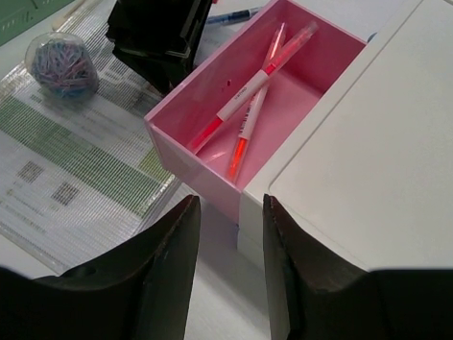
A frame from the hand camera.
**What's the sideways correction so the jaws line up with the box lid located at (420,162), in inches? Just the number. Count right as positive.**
4

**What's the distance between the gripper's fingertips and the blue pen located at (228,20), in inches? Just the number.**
15

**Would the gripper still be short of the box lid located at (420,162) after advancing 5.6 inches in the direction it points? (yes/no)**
no

